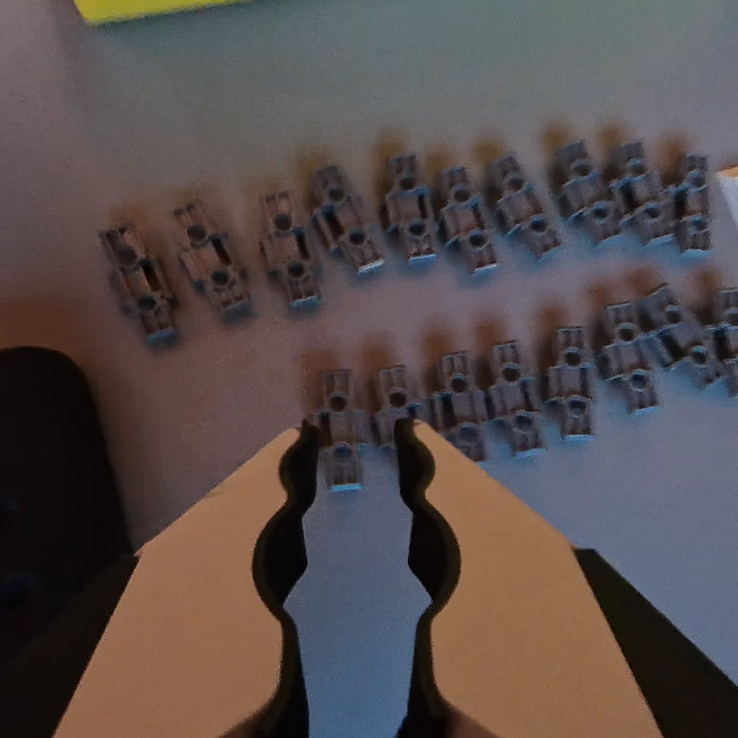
(1) Calculate the distance from pixel <468, 359> to pixel <81, 321>. Give it in centimeters. Digits only.
Solution: 12.3
(2) Distance from camera to pixel <484, 52>: does it exceed 60 cm? Yes or no?
Solution: No
(3) distance from pixel <138, 536> to pixel <563, 330>, in centimeters? Digits only.
Solution: 15.0
